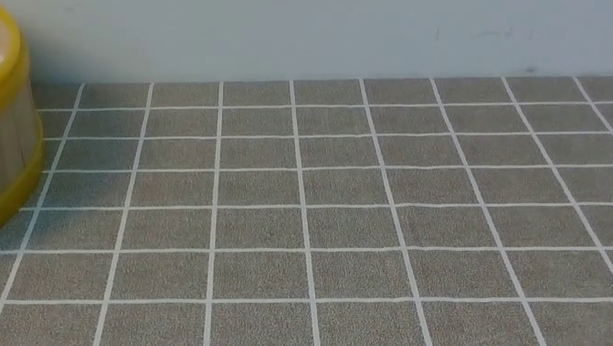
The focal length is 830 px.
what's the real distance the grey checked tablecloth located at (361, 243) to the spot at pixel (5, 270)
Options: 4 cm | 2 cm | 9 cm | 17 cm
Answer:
17 cm
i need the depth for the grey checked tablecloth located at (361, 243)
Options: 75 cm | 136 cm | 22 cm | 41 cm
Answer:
41 cm
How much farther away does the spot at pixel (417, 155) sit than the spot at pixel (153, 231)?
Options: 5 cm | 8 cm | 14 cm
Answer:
8 cm
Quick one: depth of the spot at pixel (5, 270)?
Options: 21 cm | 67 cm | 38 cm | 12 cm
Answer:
38 cm
